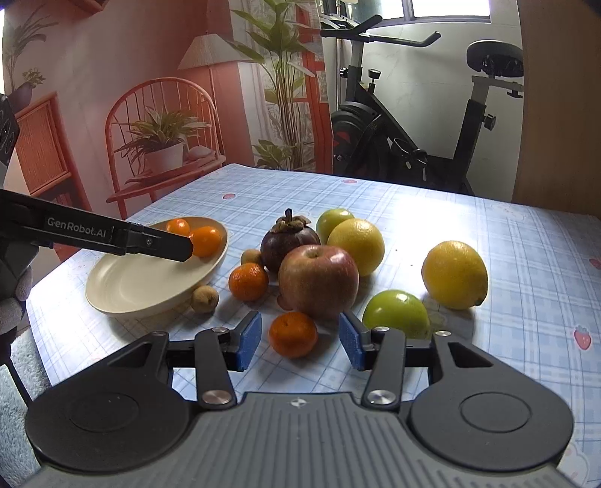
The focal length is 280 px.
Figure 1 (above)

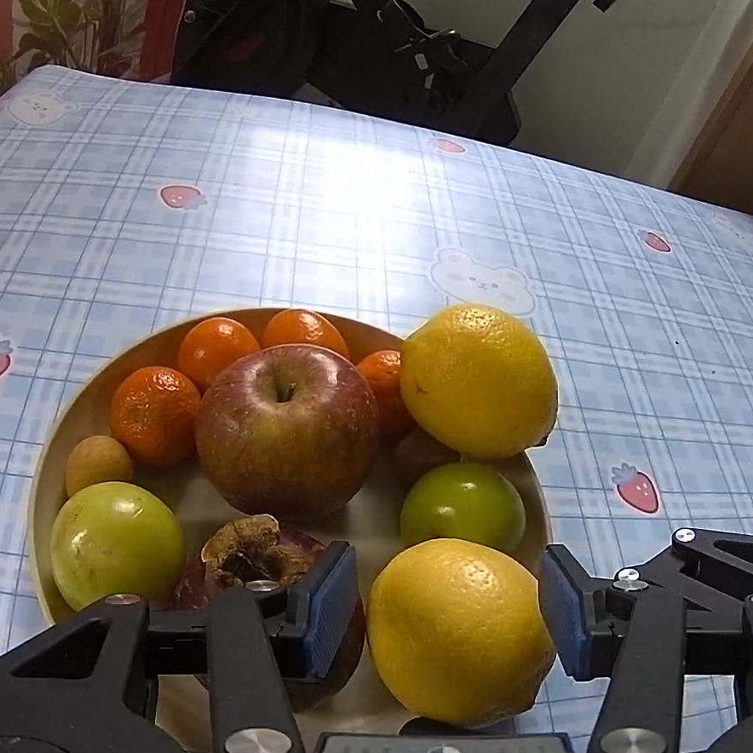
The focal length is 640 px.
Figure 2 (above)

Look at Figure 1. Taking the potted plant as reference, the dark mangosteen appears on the right side in the photo.
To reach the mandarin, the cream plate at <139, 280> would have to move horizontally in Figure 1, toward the right.
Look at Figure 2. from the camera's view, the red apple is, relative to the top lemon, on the left.
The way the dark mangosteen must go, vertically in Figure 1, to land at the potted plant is up.
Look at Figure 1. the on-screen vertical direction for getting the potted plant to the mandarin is down
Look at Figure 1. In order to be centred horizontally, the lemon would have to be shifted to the left.
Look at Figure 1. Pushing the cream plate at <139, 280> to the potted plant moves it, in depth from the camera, farther
